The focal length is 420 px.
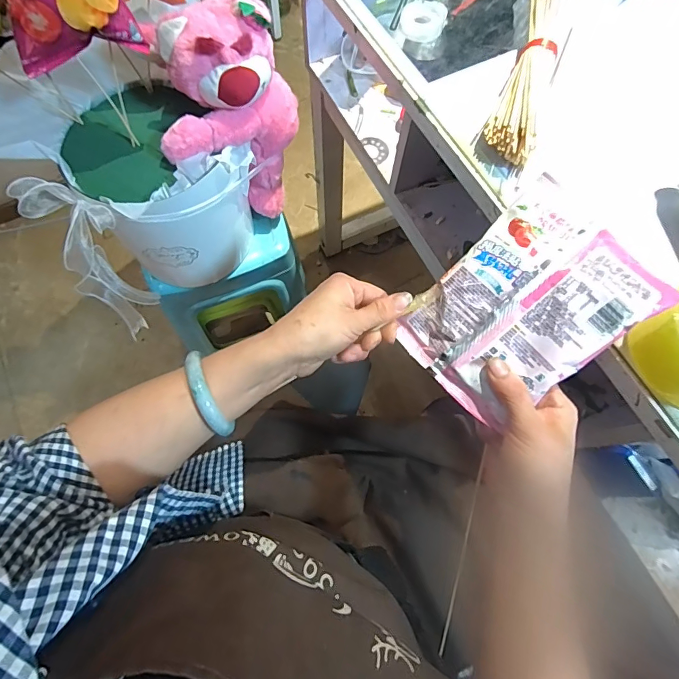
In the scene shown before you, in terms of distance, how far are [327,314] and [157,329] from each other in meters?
1.008

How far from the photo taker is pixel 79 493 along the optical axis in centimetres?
28.6

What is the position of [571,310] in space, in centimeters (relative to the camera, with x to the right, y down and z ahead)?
(16.4, -2.4, 31.1)

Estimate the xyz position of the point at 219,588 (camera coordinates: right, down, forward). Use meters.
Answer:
(-0.062, 0.124, 0.227)

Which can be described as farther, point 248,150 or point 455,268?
point 248,150

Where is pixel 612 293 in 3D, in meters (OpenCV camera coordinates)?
(0.190, -0.035, 0.305)

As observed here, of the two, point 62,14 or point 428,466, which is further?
point 428,466

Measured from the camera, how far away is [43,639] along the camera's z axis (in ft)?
0.577

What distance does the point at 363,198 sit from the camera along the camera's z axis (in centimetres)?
127.1

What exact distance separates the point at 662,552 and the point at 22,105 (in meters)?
0.898

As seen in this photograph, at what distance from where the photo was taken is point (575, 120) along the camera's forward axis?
41.1 centimetres

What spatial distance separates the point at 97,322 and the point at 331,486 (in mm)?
919

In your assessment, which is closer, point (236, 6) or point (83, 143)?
point (236, 6)

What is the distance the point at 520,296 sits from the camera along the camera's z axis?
321 millimetres

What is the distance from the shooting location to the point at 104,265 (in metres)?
0.612

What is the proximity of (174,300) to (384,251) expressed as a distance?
2.204 feet

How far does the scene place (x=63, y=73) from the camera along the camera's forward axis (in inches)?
19.29

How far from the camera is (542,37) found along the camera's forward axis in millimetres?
422

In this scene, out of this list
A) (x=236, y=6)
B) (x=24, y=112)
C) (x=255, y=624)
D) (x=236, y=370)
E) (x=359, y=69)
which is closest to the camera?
(x=255, y=624)

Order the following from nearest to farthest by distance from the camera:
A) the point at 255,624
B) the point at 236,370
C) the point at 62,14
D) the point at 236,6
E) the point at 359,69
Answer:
1. the point at 255,624
2. the point at 236,370
3. the point at 62,14
4. the point at 236,6
5. the point at 359,69

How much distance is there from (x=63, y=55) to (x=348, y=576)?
55.3cm

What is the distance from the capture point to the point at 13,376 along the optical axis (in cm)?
109.2

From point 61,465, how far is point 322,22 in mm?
685
